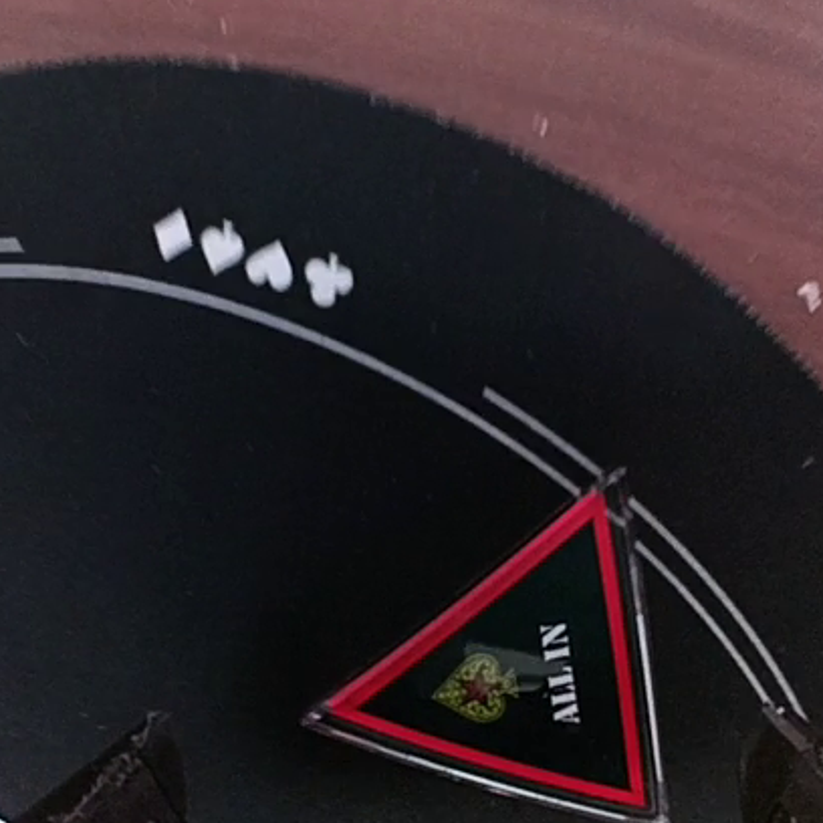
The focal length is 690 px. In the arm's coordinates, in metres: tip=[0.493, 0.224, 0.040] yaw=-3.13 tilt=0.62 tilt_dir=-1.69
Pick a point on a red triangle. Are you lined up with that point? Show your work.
Red triangle: at (349, 702)
Where the gripper would land if it went straight down: (460, 732)
Error right in the image: about -0.019 m
Error up in the image: about 0.005 m
Image right, in the arm's axes = (cos(yaw), sin(yaw)) = (cos(-3.13), sin(-3.13)) = (-1.000, -0.012)
Image up, in the arm's axes = (-sin(yaw), cos(yaw)) = (0.012, -1.000)
Move = error right * image right + error up * image up = -0.019 * (-1.000, -0.012) + 0.005 * (0.012, -1.000) = (0.019, -0.005) m
Goal = tip + move = (0.493, 0.224) + (0.019, -0.005) = (0.512, 0.219) m
Length of the move = sqrt(0.019^2 + (-0.005)^2) = 0.01965 m
Lined up (within 0.02 m)? 0.01965 < 0.02, so yes
